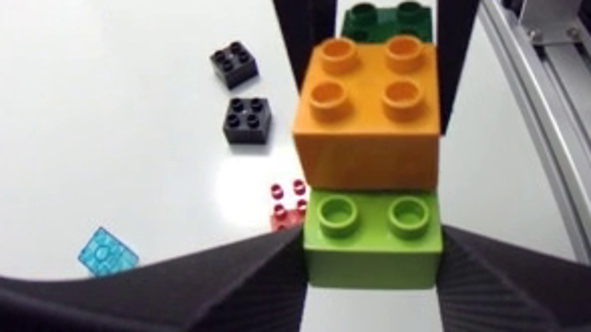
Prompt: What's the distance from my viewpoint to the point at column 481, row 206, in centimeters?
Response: ~30 cm

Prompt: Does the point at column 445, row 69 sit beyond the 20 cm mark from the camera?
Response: no

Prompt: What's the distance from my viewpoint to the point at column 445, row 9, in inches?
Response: ~4 in

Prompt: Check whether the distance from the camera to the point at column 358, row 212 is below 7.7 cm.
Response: no

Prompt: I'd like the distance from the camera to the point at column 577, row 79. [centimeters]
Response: ~30 cm

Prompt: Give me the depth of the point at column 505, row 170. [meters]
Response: ~0.31 m

